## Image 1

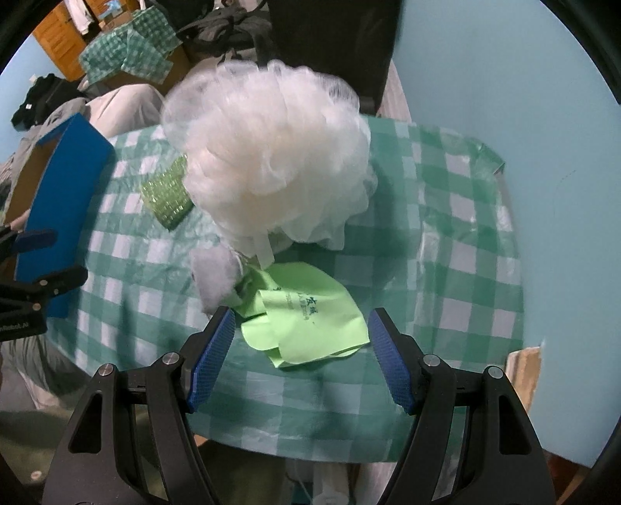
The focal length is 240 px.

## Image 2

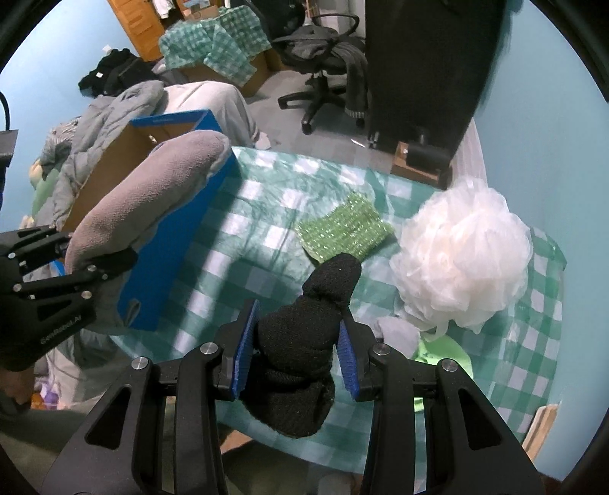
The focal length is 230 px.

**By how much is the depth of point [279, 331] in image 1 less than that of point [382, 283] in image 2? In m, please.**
0.079

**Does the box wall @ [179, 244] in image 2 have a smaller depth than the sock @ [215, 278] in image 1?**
No.

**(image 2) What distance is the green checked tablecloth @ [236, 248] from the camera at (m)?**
0.310

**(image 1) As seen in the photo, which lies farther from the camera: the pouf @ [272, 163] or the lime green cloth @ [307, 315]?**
lime green cloth

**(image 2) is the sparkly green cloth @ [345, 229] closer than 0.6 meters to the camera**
Yes.

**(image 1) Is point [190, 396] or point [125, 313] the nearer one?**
point [190, 396]

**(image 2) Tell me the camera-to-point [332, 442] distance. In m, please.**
0.200

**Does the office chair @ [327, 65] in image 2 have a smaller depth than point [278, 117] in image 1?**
No.

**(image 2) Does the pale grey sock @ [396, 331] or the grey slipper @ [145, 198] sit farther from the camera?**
pale grey sock

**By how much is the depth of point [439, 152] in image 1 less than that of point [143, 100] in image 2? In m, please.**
0.561

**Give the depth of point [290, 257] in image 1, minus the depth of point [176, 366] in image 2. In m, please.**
0.157

